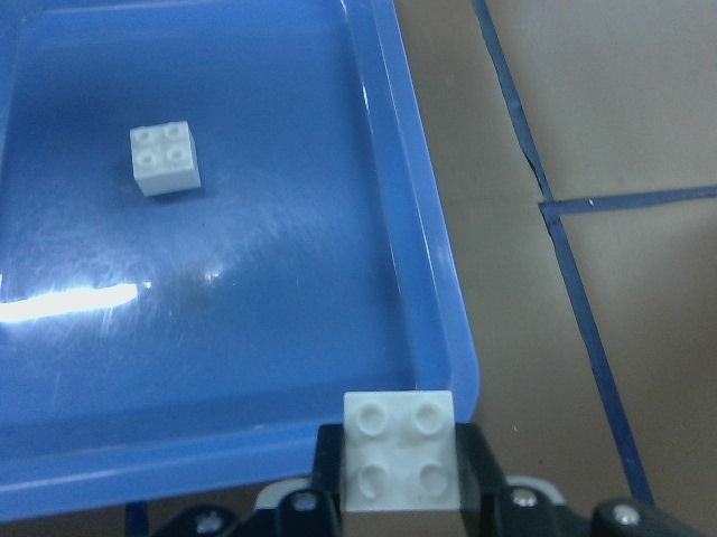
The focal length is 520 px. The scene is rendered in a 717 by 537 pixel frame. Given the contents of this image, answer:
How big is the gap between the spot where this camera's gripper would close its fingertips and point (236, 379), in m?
0.13

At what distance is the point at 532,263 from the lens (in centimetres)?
29.7

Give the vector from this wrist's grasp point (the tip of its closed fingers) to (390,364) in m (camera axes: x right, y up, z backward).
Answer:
(0.004, 0.008, -0.109)

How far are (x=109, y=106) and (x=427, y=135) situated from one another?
19.9cm

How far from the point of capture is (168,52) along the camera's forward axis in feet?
1.12

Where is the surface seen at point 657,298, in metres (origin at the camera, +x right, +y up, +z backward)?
(0.167, -0.017, -0.293)

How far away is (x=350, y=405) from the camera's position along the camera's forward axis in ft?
0.50

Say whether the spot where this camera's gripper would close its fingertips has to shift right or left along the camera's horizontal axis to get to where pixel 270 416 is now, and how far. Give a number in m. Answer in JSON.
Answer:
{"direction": "left", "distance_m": 0.056}

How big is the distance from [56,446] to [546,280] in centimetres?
26.4

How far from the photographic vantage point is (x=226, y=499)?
240mm

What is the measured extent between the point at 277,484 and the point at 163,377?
0.518 ft

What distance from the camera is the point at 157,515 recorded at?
0.24m

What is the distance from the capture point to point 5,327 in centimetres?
26.6

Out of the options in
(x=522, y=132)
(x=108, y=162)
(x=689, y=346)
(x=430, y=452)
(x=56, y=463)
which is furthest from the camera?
(x=522, y=132)

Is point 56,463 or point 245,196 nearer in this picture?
point 56,463

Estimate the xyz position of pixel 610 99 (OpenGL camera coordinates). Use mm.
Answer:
(166, 113, -347)

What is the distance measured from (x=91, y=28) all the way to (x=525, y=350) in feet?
1.13

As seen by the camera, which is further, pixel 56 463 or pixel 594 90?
pixel 594 90

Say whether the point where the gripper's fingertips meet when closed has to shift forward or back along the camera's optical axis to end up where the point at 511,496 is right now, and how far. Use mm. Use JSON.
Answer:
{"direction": "back", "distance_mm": 47}

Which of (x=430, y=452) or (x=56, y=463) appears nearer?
(x=430, y=452)

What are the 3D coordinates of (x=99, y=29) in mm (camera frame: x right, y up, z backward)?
(-175, 160, -347)

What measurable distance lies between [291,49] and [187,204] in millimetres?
132

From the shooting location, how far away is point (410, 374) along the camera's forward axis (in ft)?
0.88

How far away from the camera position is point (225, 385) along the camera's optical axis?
0.26 m

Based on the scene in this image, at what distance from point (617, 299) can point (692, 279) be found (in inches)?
1.92

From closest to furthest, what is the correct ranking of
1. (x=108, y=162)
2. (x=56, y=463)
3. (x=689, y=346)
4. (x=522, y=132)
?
(x=56, y=463) < (x=689, y=346) < (x=108, y=162) < (x=522, y=132)

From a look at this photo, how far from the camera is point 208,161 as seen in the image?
311 millimetres
